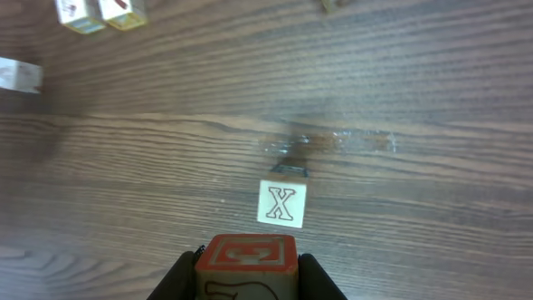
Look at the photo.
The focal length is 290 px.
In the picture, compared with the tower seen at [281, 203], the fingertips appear lower.
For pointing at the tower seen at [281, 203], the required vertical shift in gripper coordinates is down.
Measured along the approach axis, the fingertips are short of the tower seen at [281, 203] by 9.1 cm.
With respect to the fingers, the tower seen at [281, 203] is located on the right.
